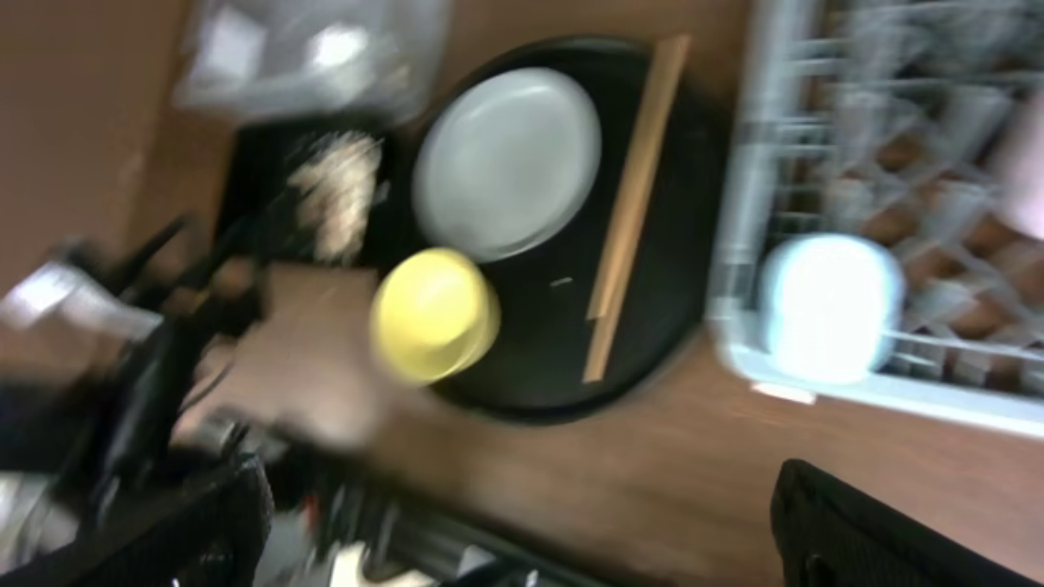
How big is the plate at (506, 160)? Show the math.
Physical span: about 19.1 cm
Edge pixels: (470, 254), (548, 69)
Apparent span = sqrt((548 - 470)^2 + (254 - 69)^2) = 201 px
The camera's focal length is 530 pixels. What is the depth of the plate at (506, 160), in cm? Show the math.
Depth = focal length * physical span / apparent span = 530 * 19.1 / 201 = 50.4 cm
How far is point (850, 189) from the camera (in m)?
0.37
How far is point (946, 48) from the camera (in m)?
0.35
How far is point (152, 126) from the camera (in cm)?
91.7
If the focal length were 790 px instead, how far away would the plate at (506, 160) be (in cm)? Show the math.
Depth = focal length * physical span / apparent span = 790 * 19.1 / 201 = 75.1 cm
